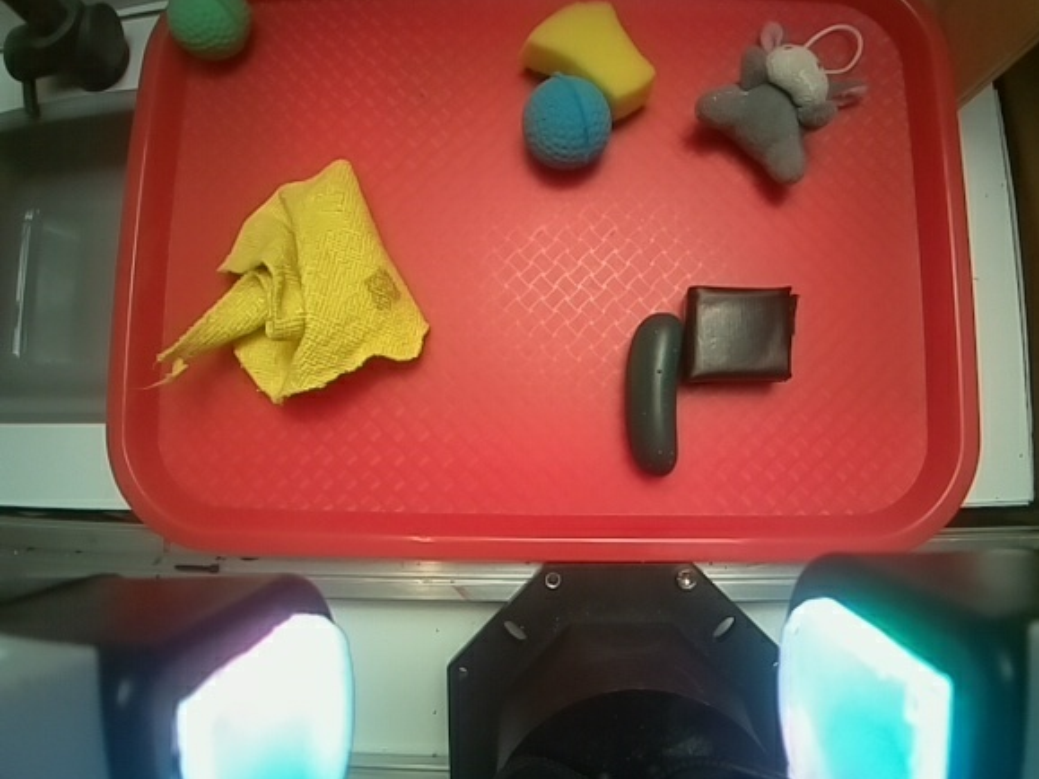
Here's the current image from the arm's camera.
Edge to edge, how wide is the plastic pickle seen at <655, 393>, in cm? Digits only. 2.2
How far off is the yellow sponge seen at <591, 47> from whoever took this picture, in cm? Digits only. 26.8
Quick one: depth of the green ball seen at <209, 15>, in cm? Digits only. 27.2
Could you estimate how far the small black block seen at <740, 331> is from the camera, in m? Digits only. 0.255
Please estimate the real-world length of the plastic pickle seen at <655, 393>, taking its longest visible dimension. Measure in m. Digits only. 0.069
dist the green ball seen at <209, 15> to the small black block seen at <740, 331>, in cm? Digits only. 29.6
